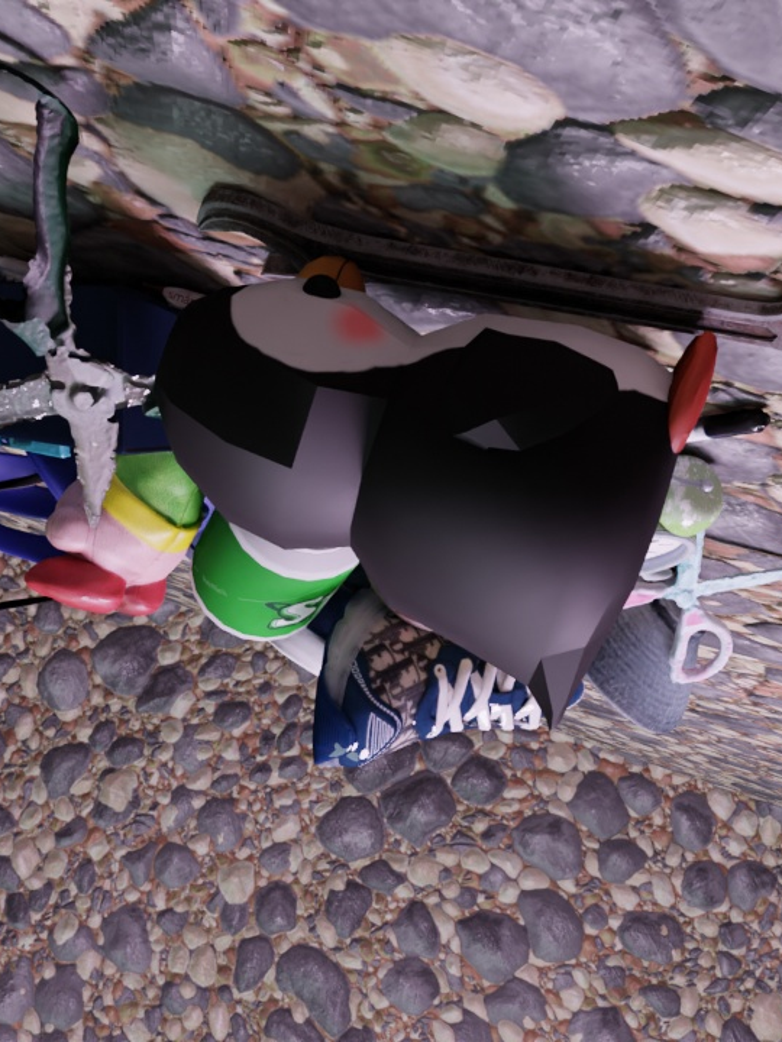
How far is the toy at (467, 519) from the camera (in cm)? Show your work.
Edge pixels: (163, 350), (656, 534)
True span across the view: about 18.8 cm
Span in the image = sqrt((656 - 163)^2 + (534 - 350)^2) = 526 px
Focal length: about 1330 px
Depth = focal length * true span / span in the image = 1330 * 18.8 / 526 = 47.5 cm
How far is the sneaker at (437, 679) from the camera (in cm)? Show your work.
Edge pixels: (312, 718), (544, 716)
True span across the view: about 14.6 cm
Span in the image = sqrt((544 - 312)^2 + (718 - 716)^2) = 232 px
Depth = focal length * true span / span in the image = 1330 * 14.6 / 232 = 83.7 cm
